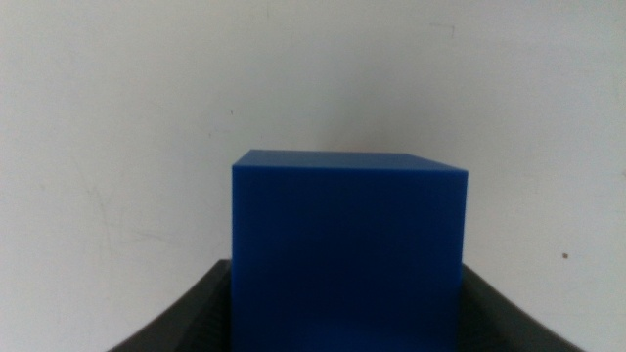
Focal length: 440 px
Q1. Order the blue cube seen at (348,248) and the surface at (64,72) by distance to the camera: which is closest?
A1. the blue cube seen at (348,248)

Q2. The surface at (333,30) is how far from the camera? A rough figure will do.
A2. 273mm

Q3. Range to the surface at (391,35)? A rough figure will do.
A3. 272mm

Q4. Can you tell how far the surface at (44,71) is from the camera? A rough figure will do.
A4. 274mm

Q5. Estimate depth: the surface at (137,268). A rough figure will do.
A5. 271mm

